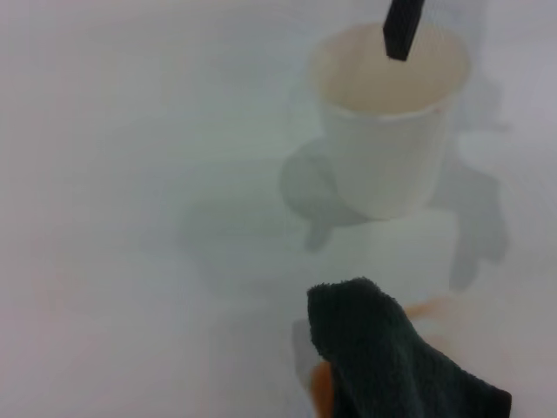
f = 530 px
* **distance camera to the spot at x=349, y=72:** 26.8 cm.
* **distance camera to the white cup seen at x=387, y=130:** 22.2 cm.
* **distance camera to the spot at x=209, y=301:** 26.8 cm.
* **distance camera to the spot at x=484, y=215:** 27.8 cm.
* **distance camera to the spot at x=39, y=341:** 26.7 cm.
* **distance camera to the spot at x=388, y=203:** 27.1 cm.
